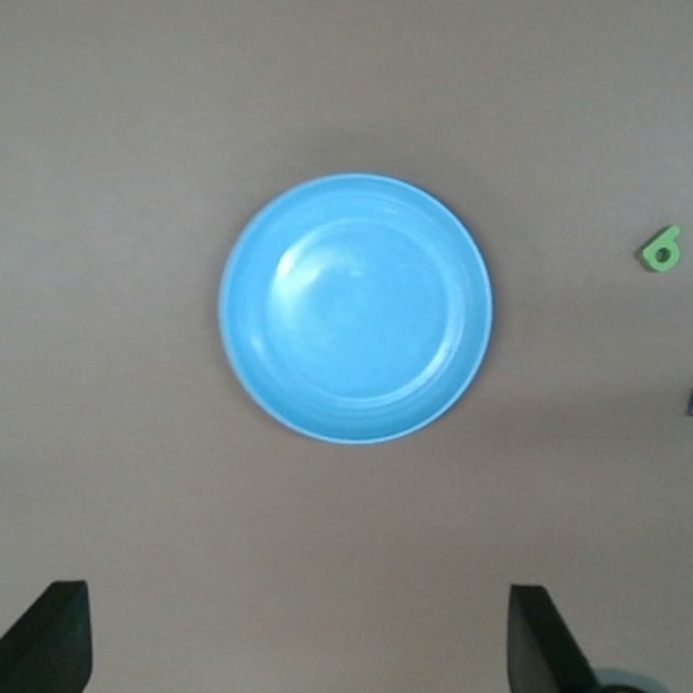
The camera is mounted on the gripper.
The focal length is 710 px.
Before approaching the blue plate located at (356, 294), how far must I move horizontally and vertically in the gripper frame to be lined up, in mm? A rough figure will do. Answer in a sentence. You'd move 20 mm to the right and 76 mm up.
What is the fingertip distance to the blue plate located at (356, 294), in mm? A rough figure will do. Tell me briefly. My estimate: 393 mm.
